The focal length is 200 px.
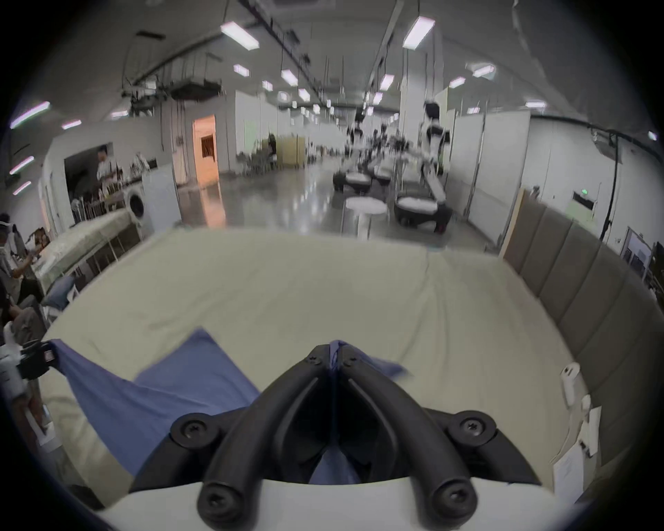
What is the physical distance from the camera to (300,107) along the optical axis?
5874 millimetres

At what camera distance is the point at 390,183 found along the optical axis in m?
4.48

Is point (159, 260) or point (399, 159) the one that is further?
point (399, 159)

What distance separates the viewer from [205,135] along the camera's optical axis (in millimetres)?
5235

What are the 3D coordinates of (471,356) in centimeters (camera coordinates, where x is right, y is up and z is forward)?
(33.0, -21.5, 35.6)

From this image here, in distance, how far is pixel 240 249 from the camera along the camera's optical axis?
2.413 ft

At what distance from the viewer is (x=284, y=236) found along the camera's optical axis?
0.85m

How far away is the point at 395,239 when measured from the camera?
6.642 ft

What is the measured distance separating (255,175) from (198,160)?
262.2 centimetres

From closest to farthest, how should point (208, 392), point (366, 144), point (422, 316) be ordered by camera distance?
point (208, 392) → point (422, 316) → point (366, 144)

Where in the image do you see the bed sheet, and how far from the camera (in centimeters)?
(286, 286), 55.8 centimeters

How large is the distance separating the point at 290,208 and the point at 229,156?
516.6 cm

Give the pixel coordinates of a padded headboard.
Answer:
[581,286]

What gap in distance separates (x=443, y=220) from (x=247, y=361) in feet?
7.99

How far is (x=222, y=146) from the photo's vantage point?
5.54 m

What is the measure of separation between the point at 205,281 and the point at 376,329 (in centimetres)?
53.3

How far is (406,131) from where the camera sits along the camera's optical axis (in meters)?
4.47

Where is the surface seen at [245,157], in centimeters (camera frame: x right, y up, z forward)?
(-305.5, 383.9, 583.6)

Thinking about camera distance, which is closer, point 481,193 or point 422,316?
point 422,316
